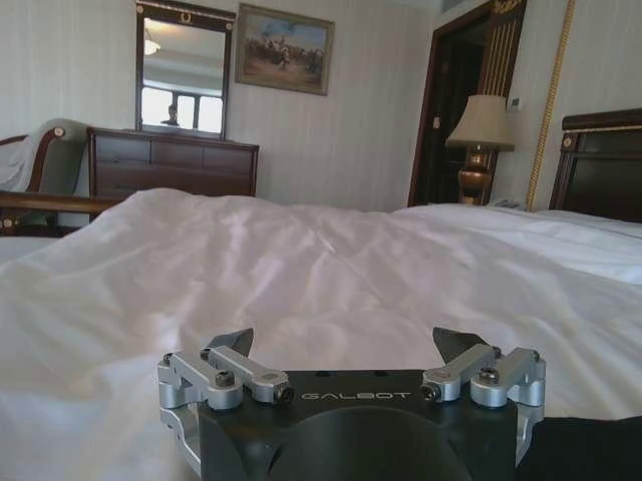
**Question:** I'd like the distance from the camera to the spot at pixel x=562, y=88. Answer in m.
**Answer:** 2.28 m

**Question:** Which of the spot at pixel x=188, y=74 and the spot at pixel x=415, y=277 is at the front, depth-wise?
**Answer:** the spot at pixel x=415, y=277

**Question:** Is the distance from the camera to the spot at pixel x=453, y=30 greater than the distance to the spot at pixel x=520, y=68?
**Answer:** yes

**Question:** Can you tell how far the spot at pixel x=132, y=49 is from the camera in m?
**Answer:** 3.04 m

**Question:** What depth would a depth sensor at the camera report for the spot at pixel x=355, y=289 in m?
**Answer:** 0.55 m

